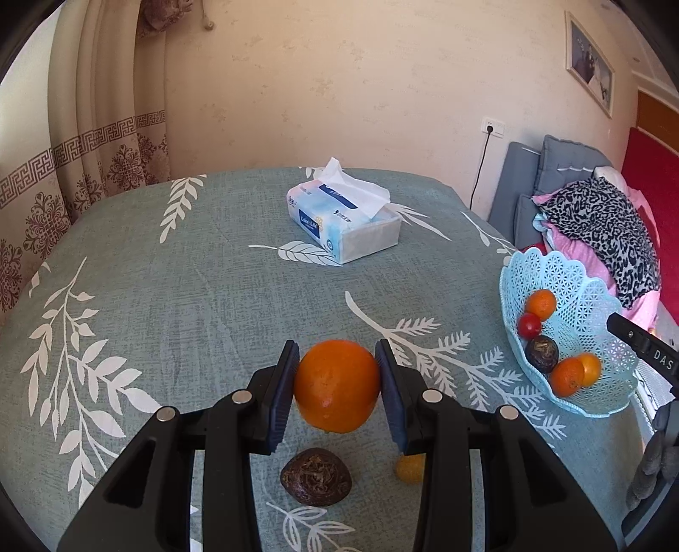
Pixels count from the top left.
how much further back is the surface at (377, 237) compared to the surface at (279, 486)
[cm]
about 16.9 cm
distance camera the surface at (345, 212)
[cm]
about 27.9 cm
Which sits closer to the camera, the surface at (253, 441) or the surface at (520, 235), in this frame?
the surface at (253, 441)
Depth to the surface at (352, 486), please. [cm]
about 12.8 cm
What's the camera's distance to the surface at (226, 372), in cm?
about 17.9 cm
